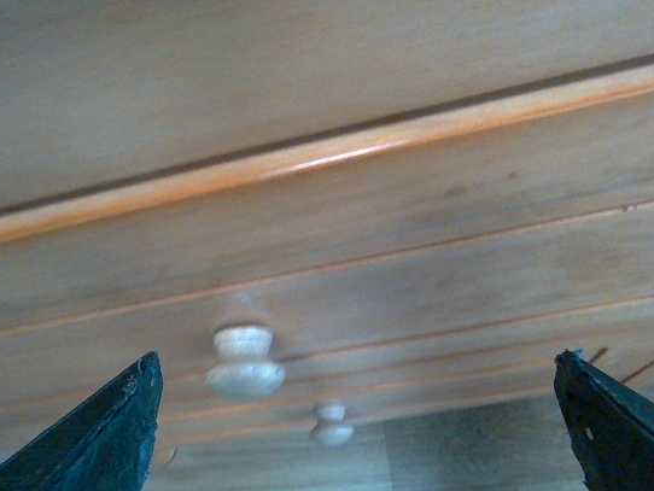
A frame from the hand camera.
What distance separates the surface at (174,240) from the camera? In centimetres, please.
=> 10.4 cm.
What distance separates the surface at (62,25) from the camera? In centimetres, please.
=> 6.2 cm.
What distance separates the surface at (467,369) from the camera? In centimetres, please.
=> 23.4 cm.
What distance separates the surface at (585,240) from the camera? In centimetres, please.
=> 12.7 cm.
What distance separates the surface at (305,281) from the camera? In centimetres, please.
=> 12.9 cm.
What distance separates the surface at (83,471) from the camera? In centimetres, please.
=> 6.9 cm.
